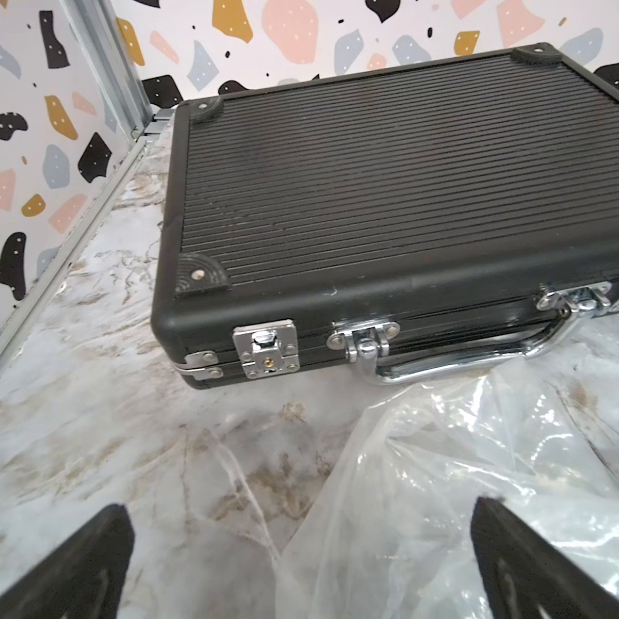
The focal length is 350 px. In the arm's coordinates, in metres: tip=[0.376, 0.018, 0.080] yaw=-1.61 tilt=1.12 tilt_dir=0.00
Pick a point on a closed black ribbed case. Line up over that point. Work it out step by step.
Closed black ribbed case: pixel (428, 204)
Spot straight below the gripper: (312, 550)
Error right in the picture ≈ 0.064 m
Error up in the picture ≈ 0.131 m
Picture right, in the arm's axes = (cos(yaw), sin(yaw)) = (cos(-1.61), sin(-1.61)) = (-0.039, -0.999)
Picture up, in the arm's axes = (-sin(yaw), cos(yaw)) = (0.999, -0.039)
Move = error right * picture right + error up * picture up = 0.064 * (-0.039, -0.999) + 0.131 * (0.999, -0.039) = (0.128, -0.069) m
New position = tip + move = (0.376, 0.018) + (0.128, -0.069) = (0.504, -0.051) m
Length of the move = sqrt(0.128^2 + (-0.069)^2) = 0.145 m
Lined up already (within 0.02 m)? 0.145 >= 0.02, so no
